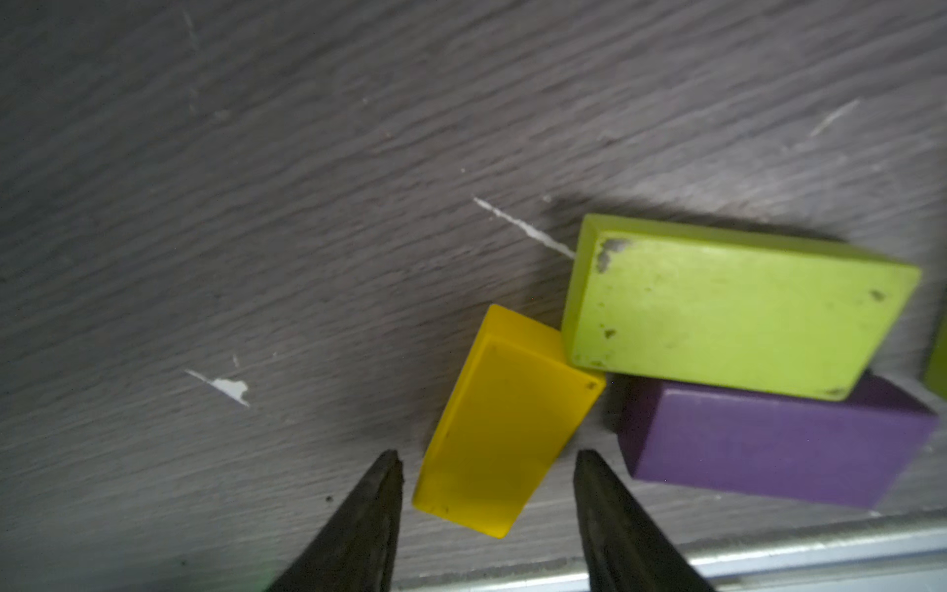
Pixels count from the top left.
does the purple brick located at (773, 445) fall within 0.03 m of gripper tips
No

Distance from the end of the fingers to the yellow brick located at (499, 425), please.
About 2.3 cm

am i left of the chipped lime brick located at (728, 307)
Yes

